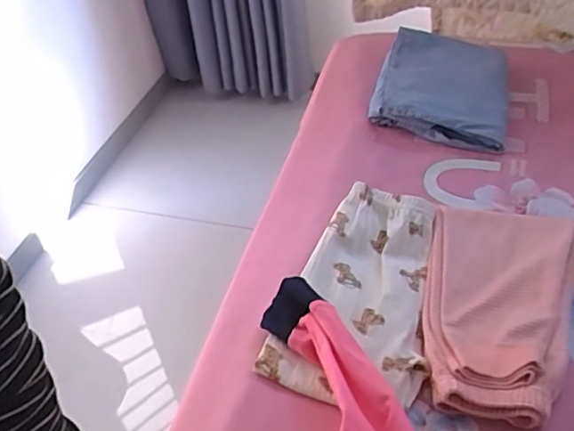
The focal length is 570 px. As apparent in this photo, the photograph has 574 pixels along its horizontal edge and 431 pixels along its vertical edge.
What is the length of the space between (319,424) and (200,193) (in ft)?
3.270

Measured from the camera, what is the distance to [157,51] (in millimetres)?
1668

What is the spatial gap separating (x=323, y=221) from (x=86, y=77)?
1.092m

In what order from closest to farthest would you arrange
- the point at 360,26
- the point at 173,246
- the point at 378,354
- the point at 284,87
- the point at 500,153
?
1. the point at 378,354
2. the point at 500,153
3. the point at 360,26
4. the point at 173,246
5. the point at 284,87

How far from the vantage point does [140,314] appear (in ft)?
5.870

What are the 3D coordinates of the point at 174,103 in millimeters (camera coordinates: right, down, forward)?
(-337, -335, 1707)

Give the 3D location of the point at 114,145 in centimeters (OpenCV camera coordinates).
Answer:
(-47.8, -19.3, 157.3)

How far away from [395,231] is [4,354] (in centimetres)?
49.1

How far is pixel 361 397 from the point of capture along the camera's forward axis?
498 mm

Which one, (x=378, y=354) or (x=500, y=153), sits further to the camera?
(x=500, y=153)

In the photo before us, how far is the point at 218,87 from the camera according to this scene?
1737 mm

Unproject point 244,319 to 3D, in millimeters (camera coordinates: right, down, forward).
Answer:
(-45, 109, 599)

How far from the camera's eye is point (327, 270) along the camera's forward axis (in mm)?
627

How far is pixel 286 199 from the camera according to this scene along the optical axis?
712 mm

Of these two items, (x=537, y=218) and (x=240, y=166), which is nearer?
(x=537, y=218)

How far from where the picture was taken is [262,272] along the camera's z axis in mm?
643

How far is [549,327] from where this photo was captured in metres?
0.540

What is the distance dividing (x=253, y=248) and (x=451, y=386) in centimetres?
27.0

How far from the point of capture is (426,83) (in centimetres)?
85.7

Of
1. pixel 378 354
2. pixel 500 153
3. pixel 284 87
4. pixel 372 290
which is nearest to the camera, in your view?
pixel 378 354

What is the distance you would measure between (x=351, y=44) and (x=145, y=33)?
82.6 centimetres

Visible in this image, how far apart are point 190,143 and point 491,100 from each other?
986mm

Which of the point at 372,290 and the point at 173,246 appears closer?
the point at 372,290
